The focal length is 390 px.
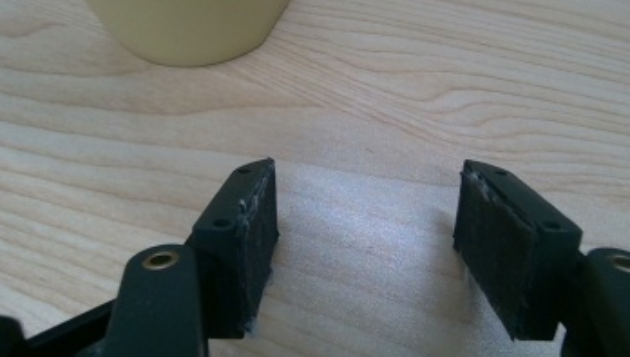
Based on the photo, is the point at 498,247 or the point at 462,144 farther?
the point at 462,144

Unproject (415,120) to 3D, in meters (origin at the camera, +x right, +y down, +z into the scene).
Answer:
(0.033, -0.019, 0.127)

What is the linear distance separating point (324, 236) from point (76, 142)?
0.280 feet

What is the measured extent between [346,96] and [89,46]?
9.9 cm

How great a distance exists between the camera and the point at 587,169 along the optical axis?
0.12m

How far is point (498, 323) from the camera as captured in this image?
0.314 ft

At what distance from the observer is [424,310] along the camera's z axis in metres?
0.10

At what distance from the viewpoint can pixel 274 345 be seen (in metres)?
0.10

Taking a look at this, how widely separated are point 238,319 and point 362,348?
0.04 metres

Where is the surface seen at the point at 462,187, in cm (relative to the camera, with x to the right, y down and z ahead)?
(3.5, 0.2, 9.1)

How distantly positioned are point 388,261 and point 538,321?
0.04 metres

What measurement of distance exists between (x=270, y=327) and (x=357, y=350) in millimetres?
22

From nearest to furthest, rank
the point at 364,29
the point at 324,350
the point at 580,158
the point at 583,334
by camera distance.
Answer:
the point at 583,334 → the point at 324,350 → the point at 580,158 → the point at 364,29

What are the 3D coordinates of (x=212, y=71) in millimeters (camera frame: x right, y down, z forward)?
(-36, -38, 141)

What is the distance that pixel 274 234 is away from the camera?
108 mm

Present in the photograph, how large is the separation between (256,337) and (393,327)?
3.4 cm

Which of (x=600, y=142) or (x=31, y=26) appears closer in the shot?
(x=600, y=142)

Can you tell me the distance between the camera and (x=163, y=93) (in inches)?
5.41

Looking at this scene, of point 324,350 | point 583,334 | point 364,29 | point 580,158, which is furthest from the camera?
point 364,29

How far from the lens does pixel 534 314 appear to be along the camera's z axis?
0.225ft

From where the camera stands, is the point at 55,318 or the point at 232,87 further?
the point at 232,87

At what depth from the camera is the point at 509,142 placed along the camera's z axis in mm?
121

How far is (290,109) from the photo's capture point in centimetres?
13.1
